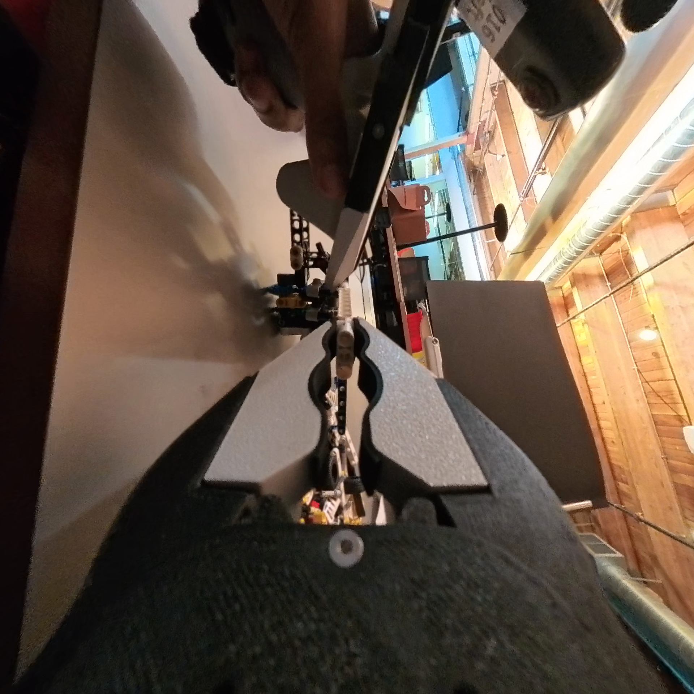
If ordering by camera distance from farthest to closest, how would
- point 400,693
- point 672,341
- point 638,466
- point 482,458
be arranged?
point 638,466 > point 672,341 > point 482,458 > point 400,693

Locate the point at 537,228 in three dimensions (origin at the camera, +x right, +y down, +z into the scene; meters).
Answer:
(2.637, -1.635, 4.035)

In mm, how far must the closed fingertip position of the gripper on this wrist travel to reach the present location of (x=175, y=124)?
139

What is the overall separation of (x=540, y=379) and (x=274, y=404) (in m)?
0.645

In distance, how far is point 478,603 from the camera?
0.044m

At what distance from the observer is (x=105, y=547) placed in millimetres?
54

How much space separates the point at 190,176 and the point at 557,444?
0.679m

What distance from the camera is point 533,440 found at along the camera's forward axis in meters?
0.544

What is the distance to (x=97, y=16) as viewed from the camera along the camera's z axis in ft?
0.394

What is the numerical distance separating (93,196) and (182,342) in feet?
0.208

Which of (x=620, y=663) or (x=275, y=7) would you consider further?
(x=275, y=7)

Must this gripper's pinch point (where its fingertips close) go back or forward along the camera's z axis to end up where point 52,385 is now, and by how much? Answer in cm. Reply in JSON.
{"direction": "back", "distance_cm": 6.5}

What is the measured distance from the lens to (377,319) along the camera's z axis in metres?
2.355

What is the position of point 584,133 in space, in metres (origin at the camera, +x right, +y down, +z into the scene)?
(2.173, -1.958, 2.666)

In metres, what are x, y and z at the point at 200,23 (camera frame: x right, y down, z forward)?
(-0.073, -0.162, 0.146)

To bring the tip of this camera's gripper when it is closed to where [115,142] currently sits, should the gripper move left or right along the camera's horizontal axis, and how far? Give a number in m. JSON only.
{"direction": "left", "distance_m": 0.095}

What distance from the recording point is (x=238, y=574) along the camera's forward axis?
4.7 cm

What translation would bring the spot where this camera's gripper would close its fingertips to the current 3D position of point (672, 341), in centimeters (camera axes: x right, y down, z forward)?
(303.1, -3.8, 256.1)

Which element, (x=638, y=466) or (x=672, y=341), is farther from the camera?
(x=638, y=466)

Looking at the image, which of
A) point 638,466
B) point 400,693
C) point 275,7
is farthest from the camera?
point 638,466

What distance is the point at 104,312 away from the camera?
10.5cm

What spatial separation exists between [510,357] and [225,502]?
2.072ft

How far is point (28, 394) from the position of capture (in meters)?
0.082

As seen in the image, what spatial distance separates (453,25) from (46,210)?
1.620 metres

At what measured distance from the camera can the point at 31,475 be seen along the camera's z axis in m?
0.080

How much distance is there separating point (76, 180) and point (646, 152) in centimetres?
343.2

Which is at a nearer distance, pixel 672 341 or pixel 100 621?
pixel 100 621
